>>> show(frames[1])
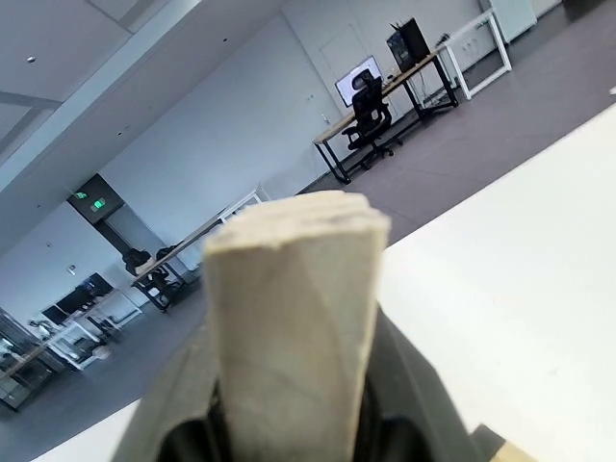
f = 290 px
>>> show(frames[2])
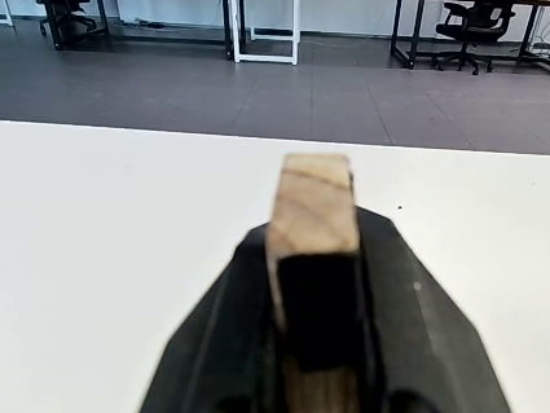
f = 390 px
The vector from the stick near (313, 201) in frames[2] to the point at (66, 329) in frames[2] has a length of 20.3 cm.
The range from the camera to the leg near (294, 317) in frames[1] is 5.6 cm.
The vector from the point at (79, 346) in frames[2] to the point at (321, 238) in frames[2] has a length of 19.7 cm.
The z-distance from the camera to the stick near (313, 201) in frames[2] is 7.0 cm.
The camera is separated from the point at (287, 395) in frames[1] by 6.1 cm.
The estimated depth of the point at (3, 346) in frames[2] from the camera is 21.0 cm.
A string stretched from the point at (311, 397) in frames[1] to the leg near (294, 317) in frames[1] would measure 2.0 cm.
